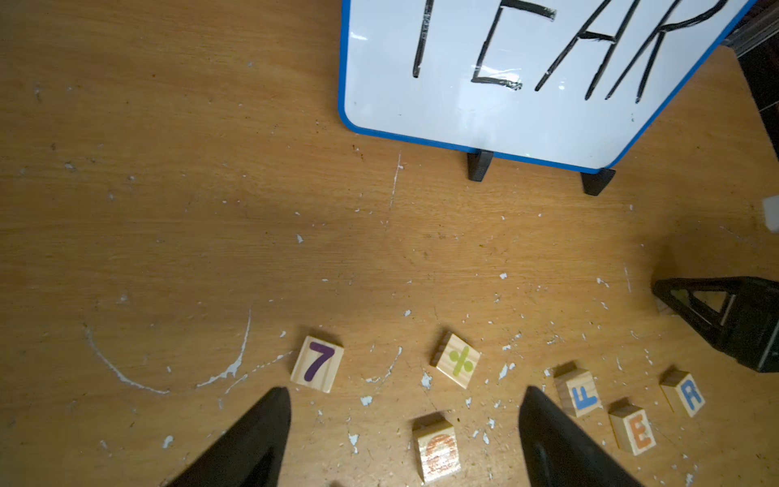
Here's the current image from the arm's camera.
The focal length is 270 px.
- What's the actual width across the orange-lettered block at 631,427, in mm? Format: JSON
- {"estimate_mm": 34}
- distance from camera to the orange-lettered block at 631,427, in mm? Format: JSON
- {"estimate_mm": 252}
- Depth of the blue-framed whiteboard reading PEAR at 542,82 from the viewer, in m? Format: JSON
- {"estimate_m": 0.232}
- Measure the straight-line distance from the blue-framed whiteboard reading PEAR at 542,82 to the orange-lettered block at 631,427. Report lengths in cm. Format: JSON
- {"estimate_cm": 30.3}
